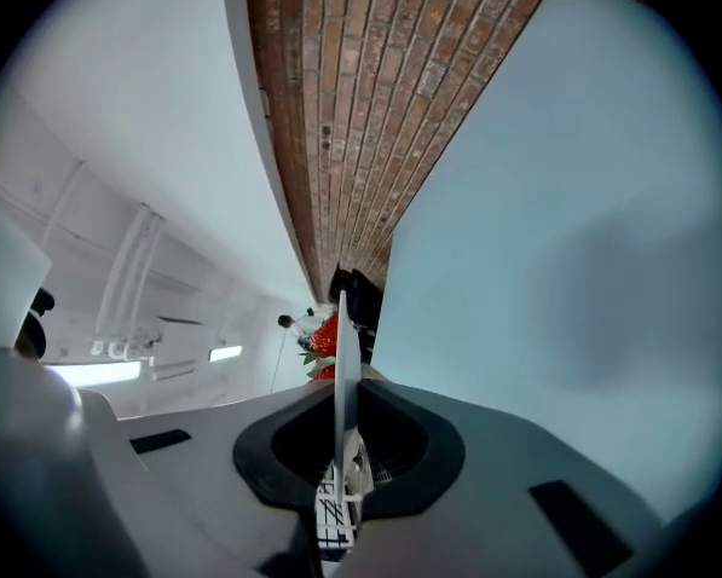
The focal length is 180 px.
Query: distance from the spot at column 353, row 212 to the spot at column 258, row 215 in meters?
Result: 0.586
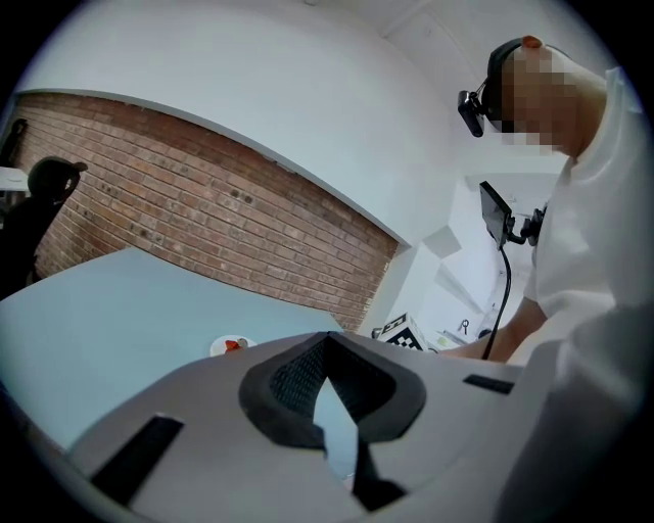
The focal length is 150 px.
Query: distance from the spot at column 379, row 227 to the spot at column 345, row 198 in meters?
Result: 0.325
